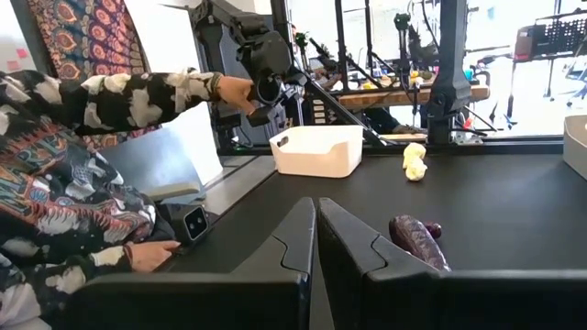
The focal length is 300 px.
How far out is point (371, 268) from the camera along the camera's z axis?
0.201 feet

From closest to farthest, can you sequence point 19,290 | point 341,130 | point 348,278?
point 348,278 < point 19,290 < point 341,130

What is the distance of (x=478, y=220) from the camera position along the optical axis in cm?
40.7

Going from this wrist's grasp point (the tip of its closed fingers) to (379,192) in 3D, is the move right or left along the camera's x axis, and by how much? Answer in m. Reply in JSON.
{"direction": "right", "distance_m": 0.142}

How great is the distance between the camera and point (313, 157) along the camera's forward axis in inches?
25.07

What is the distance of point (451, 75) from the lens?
0.619 m

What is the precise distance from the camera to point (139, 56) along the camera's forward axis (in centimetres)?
186.8

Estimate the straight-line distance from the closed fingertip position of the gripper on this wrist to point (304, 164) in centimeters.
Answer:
55.0

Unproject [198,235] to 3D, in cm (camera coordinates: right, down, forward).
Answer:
(-14.7, 10.7, 46.0)

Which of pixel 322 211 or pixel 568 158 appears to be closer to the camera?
pixel 322 211

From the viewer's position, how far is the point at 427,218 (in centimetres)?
42.9

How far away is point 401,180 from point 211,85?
0.382 m

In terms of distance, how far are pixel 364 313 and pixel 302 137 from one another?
0.677 meters

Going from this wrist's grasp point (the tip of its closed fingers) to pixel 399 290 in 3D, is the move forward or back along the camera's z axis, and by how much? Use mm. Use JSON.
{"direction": "back", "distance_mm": 60}

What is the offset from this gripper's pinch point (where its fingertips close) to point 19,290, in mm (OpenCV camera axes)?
(-305, 115, 208)

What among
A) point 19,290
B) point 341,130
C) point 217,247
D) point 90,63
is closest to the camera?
point 19,290

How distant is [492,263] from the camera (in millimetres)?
326

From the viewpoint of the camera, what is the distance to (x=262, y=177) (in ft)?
2.282

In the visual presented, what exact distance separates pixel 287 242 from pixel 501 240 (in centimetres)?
39.0

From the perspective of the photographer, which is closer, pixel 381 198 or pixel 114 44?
pixel 381 198

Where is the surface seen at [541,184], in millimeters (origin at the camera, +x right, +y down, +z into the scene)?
(393, 30, 468)

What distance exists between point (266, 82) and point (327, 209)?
0.383 meters

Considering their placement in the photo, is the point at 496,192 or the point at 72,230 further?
the point at 496,192

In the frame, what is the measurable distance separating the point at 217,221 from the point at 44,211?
0.242 meters

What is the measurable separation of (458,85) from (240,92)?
46.4 centimetres

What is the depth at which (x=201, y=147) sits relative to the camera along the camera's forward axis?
751 mm

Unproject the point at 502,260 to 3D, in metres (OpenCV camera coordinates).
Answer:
(0.232, 0.106, 0.328)
